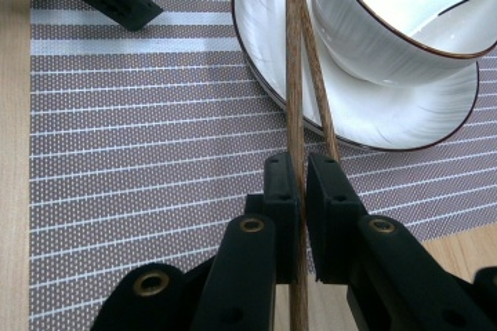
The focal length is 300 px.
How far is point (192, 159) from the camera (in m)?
0.17
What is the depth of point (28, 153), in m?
0.15
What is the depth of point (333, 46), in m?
0.18
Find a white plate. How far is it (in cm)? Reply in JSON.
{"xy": [388, 119], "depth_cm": 21.0}
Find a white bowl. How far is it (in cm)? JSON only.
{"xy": [398, 44], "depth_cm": 14.6}
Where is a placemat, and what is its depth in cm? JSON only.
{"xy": [158, 122], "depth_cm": 17.7}
